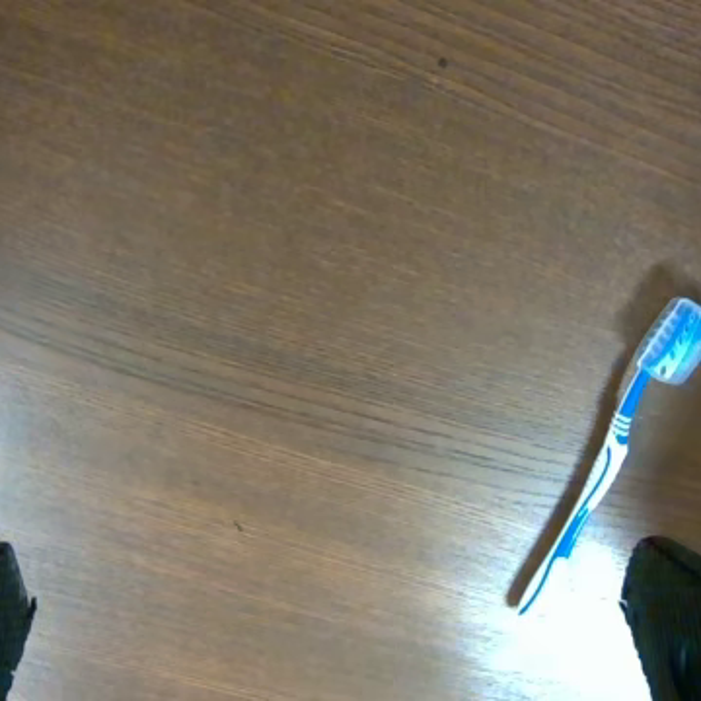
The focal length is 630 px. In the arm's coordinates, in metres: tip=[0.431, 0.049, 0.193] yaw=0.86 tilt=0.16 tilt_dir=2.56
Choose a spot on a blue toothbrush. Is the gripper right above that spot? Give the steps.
Blue toothbrush: at (684, 332)
Where the gripper would land: (341, 294)
Gap right in the picture ≈ 0.151 m
Gap up in the picture ≈ -0.011 m
Picture right, in the arm's axes = (cos(yaw), sin(yaw)) = (cos(0.86), sin(0.86)) = (0.652, 0.758)
Picture up, in the arm's axes = (-sin(yaw), cos(yaw)) = (-0.758, 0.652)
Move = gap right × picture right + gap up × picture up = 0.151 × (0.652, 0.758) + (-0.011) × (-0.758, 0.652) = (0.107, 0.107) m
Target = tip + move = (0.431, 0.049) + (0.107, 0.107) = (0.538, 0.156) m
Distance to move = √(0.107² + 0.107²) = 0.151 m
Lined up (within 0.02 m)? 0.151 ≥ 0.02, so no
